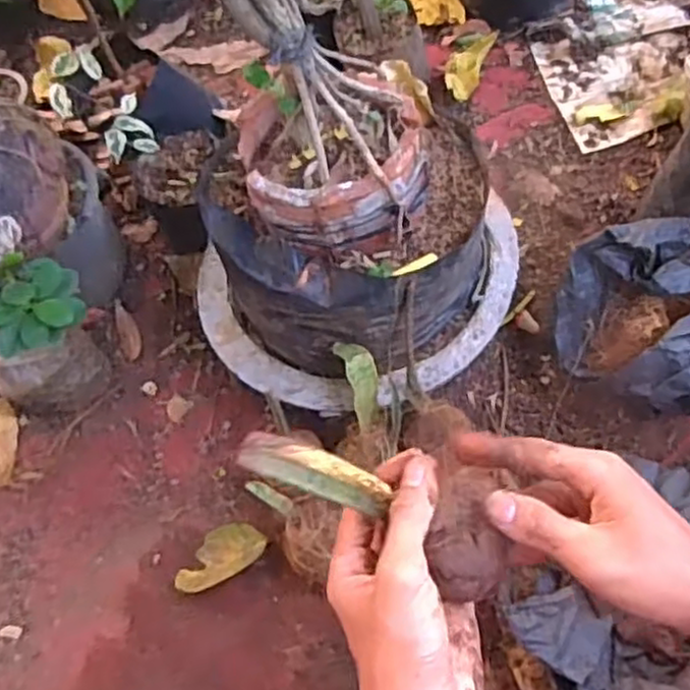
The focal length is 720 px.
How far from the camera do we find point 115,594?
2.745 ft

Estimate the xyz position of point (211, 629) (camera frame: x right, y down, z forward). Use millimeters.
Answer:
(-126, 275, 806)

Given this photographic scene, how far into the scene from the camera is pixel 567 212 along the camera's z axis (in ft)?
2.946

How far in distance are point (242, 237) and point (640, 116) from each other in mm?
596

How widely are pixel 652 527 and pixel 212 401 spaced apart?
1.990 ft

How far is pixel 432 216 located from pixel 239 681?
1.606 ft

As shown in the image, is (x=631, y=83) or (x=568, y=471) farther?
(x=631, y=83)

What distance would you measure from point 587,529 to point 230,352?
0.513m

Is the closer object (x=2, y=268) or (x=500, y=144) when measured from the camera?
(x=2, y=268)

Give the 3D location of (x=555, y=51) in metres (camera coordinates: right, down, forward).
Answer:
(0.322, -0.452, 1.031)

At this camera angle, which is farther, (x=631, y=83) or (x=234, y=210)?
(x=631, y=83)

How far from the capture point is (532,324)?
840 mm

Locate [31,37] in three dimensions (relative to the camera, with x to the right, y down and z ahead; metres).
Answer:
(-0.536, -0.534, 1.266)

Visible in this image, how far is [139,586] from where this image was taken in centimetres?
83.6

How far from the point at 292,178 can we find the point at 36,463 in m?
0.461

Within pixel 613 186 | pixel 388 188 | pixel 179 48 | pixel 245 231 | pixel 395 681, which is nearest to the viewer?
pixel 395 681

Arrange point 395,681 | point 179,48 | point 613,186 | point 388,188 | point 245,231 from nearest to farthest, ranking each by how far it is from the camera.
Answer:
1. point 395,681
2. point 388,188
3. point 245,231
4. point 613,186
5. point 179,48

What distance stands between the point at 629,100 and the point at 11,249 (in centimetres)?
80.5

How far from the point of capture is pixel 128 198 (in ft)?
3.410

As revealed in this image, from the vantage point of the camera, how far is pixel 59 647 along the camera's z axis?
0.832m

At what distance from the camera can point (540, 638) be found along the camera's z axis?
66.6 cm

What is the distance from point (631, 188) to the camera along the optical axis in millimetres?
893

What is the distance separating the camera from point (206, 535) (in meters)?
0.829
